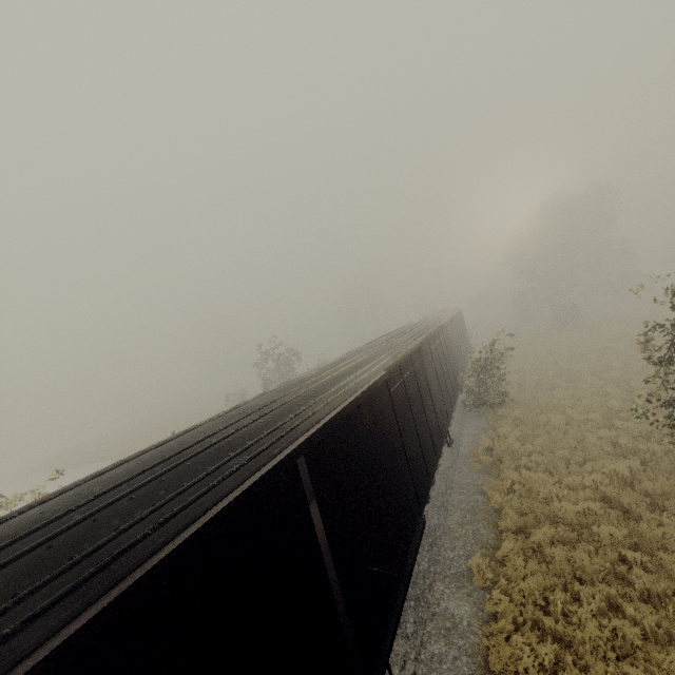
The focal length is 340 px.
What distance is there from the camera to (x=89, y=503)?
327cm

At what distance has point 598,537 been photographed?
8031 mm

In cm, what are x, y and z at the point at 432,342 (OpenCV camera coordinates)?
(398, 20, 1406)

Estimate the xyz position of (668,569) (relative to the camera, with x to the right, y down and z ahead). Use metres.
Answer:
(6.66, 4.66, 6.80)

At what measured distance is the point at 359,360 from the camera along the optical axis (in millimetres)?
9156

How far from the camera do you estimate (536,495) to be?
9.96m

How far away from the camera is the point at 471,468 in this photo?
39.7 ft

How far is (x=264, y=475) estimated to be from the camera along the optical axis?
11.5ft

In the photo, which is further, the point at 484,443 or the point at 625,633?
the point at 484,443

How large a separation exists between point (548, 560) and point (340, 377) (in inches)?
251

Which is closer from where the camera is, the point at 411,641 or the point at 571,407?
the point at 411,641

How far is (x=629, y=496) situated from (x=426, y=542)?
17.7 ft

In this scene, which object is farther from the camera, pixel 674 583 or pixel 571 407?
pixel 571 407

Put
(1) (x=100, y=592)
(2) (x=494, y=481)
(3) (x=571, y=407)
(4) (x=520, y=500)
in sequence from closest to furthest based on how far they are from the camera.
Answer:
(1) (x=100, y=592)
(4) (x=520, y=500)
(2) (x=494, y=481)
(3) (x=571, y=407)

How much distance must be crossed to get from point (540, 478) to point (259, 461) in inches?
409

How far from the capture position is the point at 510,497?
10.3 m

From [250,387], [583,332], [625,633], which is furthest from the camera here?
[250,387]

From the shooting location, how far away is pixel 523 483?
1053 cm
